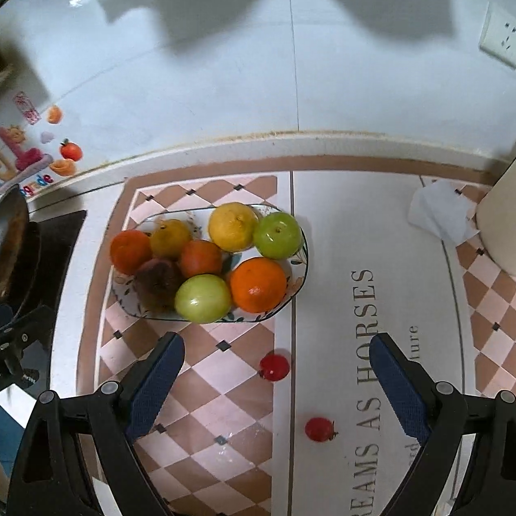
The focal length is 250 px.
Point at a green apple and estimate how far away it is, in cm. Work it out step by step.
Pixel: (278, 234)
Edges: (266, 216), (289, 257)
Apparent span = sqrt((289 - 266)^2 + (257 - 216)^2) = 47 px
Actual span: about 5.2 cm
Distance = focal length * actual span / apparent span = 250 * 5.2 / 47 = 27.7 cm
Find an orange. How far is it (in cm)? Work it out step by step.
Pixel: (258, 284)
Edges: (231, 291), (286, 279)
Apparent span = sqrt((286 - 231)^2 + (291 - 279)^2) = 56 px
Actual span: about 6.0 cm
Distance = focal length * actual span / apparent span = 250 * 6.0 / 56 = 26.8 cm
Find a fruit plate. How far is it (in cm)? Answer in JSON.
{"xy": [196, 219], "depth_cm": 34.7}
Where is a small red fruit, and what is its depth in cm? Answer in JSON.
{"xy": [319, 430], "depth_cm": 22.4}
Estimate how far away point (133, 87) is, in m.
0.260
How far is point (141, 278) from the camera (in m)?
0.261
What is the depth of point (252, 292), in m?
0.258
